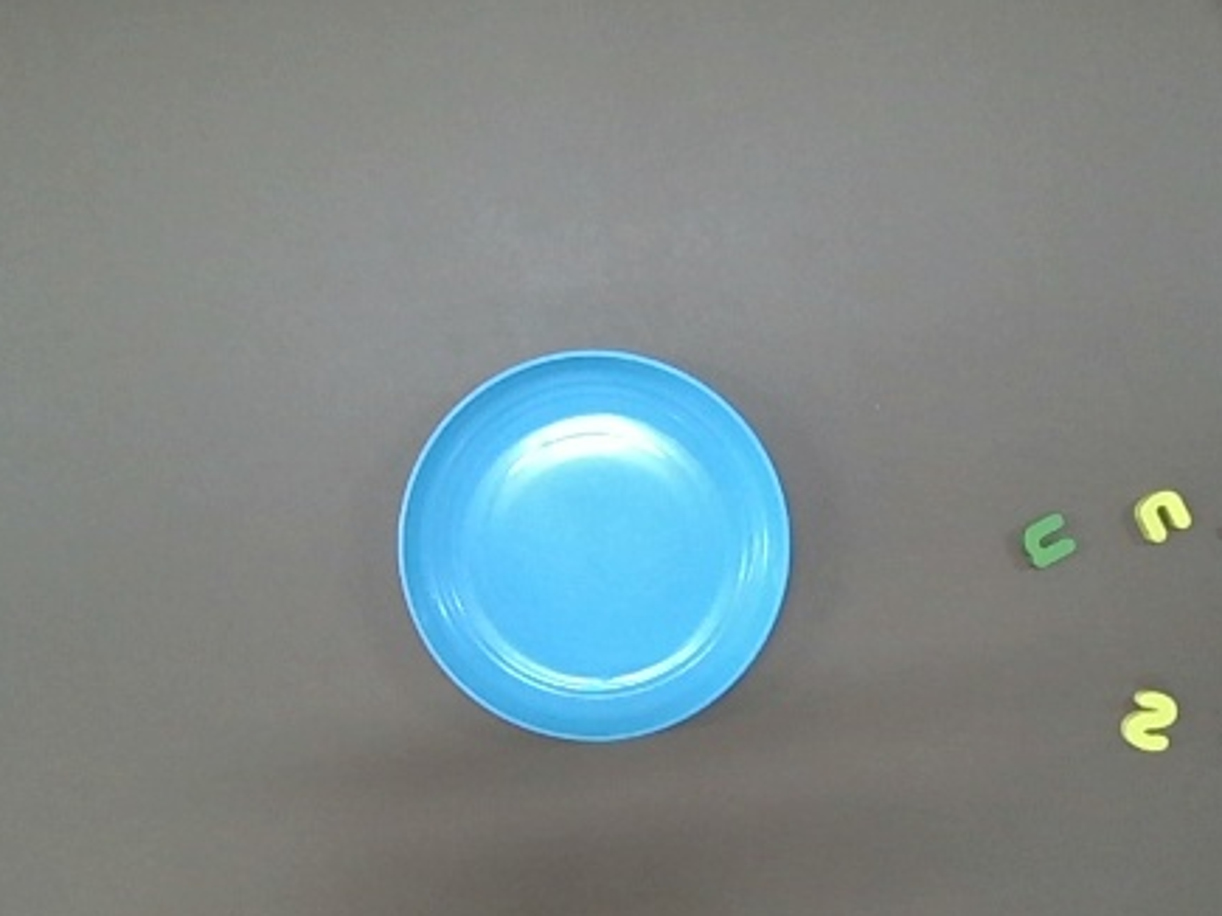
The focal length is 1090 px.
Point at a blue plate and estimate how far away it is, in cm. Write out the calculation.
Pixel: (594, 532)
Edge pixels: (594, 352), (594, 740)
Span in the image = 740 - 352 = 388 px
True span ≈ 19.8 cm
Depth = focal length · true span / span in the image = 1090 · 19.8 / 388 = 55.6 cm
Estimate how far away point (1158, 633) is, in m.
0.581
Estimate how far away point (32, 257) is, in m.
0.557
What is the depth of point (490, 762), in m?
0.587
